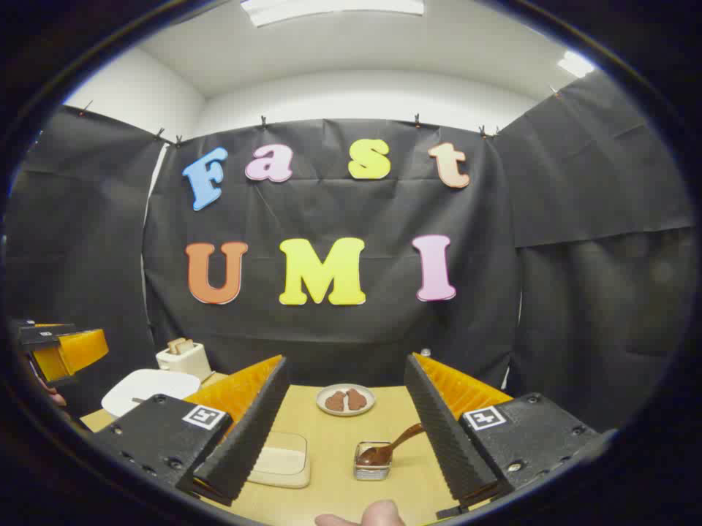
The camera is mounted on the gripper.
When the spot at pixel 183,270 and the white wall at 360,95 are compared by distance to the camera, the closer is the spot at pixel 183,270.
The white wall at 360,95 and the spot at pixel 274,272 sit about 147 centimetres from each other.
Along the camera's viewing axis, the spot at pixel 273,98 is 124 centimetres out.
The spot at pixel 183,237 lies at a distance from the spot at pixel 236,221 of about 28 centimetres.
